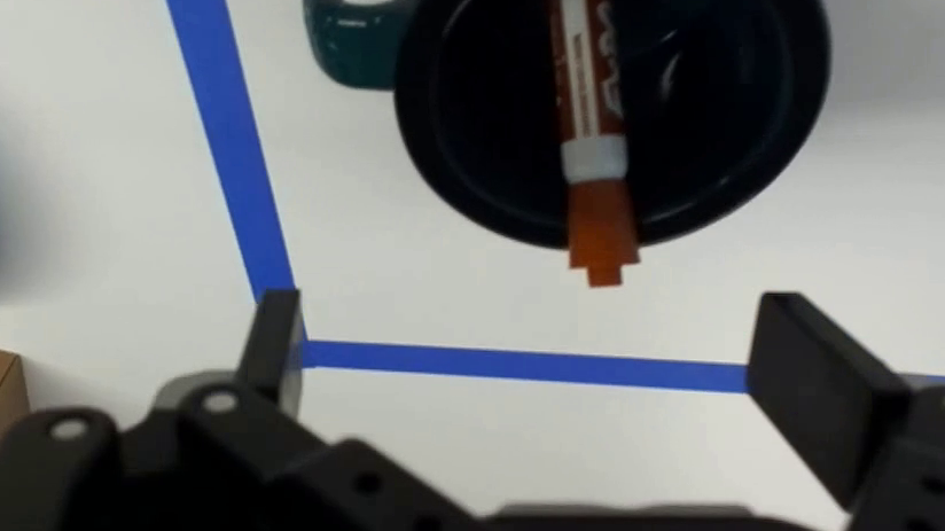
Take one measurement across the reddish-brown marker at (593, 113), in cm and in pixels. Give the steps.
Real size ≈ 1.7 cm
Edge pixels: (558, 116), (622, 111)
Size in pixels = sqrt((622 - 558)^2 + (116 - 111)^2) = 64 px
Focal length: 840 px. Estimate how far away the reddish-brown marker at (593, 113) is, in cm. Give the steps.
Distance = focal length * real size / size in pixels = 840 * 1.7 / 64 = 22.3 cm
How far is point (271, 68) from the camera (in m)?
0.328
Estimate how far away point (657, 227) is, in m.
0.231
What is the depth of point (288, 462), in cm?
9.6
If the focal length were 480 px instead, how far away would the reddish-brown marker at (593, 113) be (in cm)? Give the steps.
Distance = focal length * real size / size in pixels = 480 * 1.7 / 64 = 12.8 cm
